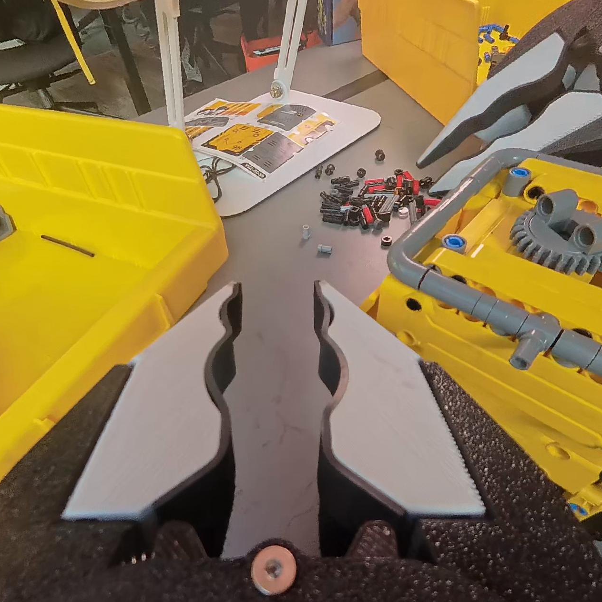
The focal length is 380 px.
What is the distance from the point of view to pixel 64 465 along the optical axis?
0.217ft

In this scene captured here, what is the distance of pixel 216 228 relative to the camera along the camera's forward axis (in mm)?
230

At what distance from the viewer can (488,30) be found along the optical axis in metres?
0.550

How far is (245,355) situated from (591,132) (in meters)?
0.232

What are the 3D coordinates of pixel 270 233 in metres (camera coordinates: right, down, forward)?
(-0.025, -0.051, 0.306)

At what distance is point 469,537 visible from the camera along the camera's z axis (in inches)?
2.31

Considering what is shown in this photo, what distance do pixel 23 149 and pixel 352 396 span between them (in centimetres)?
30.0

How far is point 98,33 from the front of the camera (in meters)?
3.464

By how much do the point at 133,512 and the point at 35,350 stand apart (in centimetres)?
22.3

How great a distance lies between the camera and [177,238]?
250 millimetres

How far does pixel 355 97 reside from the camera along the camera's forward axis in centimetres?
46.5

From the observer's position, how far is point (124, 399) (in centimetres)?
8.1

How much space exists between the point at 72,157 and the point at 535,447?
292 millimetres

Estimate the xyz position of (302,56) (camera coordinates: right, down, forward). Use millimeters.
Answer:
(0, -346, 579)

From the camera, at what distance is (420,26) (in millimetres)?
388

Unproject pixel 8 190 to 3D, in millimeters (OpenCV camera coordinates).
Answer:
(-235, -87, 305)
